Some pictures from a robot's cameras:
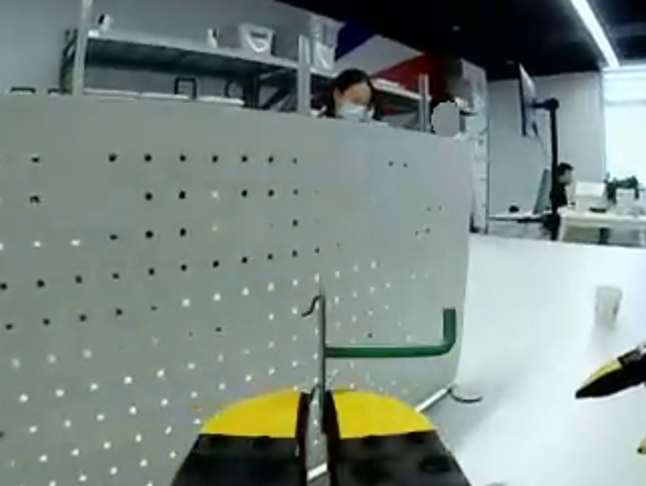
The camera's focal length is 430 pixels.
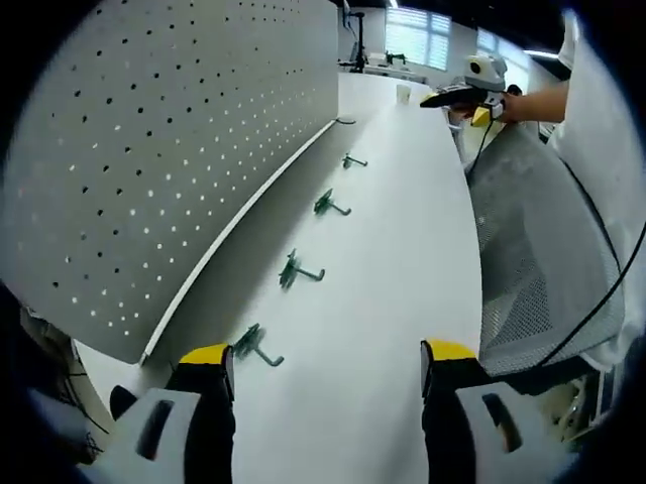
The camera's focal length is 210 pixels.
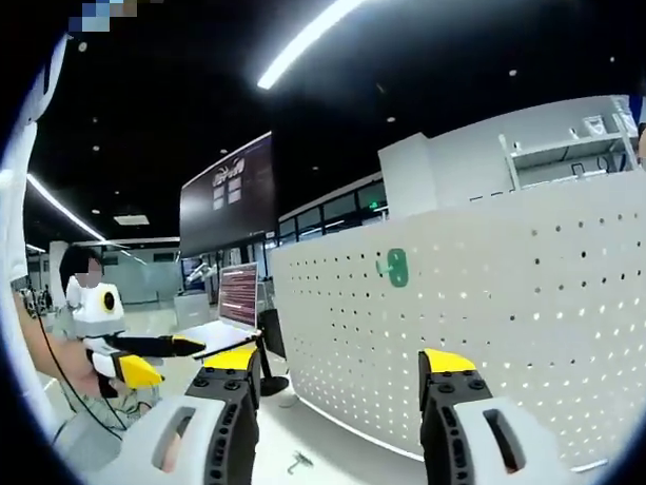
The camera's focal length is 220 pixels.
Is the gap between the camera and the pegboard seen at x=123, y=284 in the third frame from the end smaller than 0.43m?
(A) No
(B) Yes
B
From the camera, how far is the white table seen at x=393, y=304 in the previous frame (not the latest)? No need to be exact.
0.2m
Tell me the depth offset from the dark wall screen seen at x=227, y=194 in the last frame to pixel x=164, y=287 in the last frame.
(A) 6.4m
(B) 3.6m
B
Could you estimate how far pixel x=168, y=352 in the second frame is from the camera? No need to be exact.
0.2m
